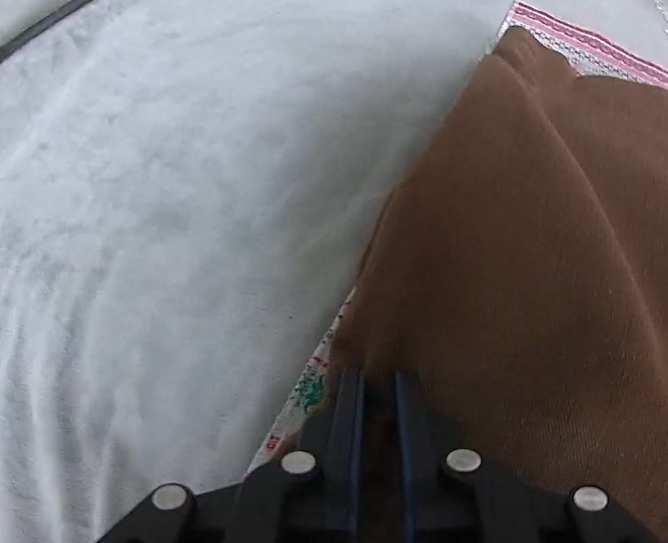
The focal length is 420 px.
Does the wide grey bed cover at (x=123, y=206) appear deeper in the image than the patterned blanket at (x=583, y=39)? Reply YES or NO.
NO

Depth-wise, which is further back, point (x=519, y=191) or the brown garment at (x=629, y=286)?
That's point (x=519, y=191).

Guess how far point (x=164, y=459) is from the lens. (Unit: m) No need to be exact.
It's about 0.14m away.

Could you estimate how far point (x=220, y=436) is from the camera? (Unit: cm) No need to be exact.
Its depth is about 15cm.

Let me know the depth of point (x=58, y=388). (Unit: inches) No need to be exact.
Close to 6in.

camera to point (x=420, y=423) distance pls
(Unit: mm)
90mm.

